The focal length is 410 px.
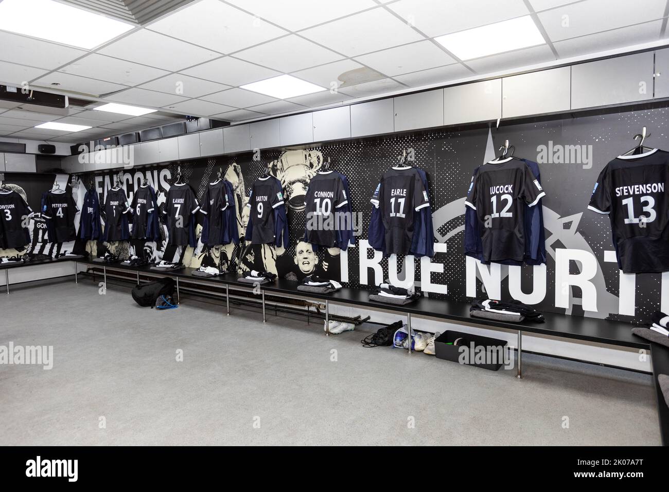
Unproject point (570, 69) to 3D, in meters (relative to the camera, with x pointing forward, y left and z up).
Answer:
(3.10, -1.77, 1.32)

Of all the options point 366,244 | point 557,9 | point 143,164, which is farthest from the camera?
point 143,164

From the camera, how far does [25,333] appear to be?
4695mm

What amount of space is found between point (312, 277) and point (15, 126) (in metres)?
5.06

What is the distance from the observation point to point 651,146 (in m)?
3.06

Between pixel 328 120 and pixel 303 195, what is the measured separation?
104 centimetres

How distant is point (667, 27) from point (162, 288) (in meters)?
5.91

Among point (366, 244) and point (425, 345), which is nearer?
point (425, 345)

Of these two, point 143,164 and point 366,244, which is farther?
point 143,164

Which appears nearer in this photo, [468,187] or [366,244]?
[468,187]

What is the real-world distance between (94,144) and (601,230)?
7.72 meters

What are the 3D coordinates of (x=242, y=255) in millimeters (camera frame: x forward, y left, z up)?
(5855, 1302, -128)

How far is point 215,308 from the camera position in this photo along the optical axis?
573cm

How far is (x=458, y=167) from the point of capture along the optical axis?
395 cm

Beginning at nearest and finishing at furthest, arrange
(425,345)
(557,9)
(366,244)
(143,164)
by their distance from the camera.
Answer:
1. (557,9)
2. (425,345)
3. (366,244)
4. (143,164)

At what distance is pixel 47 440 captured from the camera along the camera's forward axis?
8.19 ft

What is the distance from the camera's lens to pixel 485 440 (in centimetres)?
241

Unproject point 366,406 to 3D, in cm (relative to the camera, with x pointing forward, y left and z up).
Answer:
(286, -22, -111)

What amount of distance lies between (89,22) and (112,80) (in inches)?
48.0

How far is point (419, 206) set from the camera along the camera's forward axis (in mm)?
4008

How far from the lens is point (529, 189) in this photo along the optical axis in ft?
11.3

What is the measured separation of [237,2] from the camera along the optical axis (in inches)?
92.7

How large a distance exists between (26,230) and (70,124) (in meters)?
2.84
